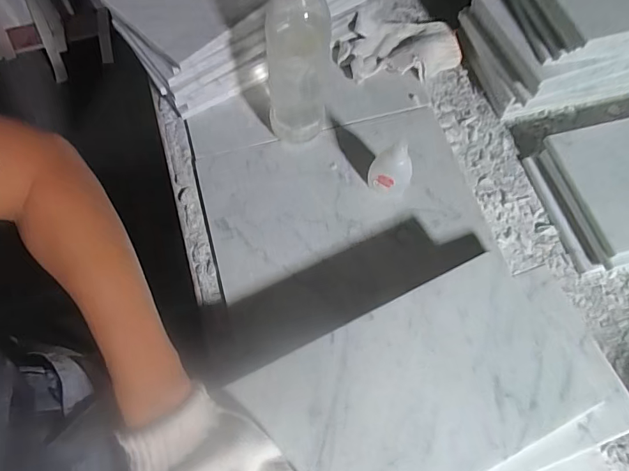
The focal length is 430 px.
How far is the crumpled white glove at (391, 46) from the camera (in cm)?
56.3
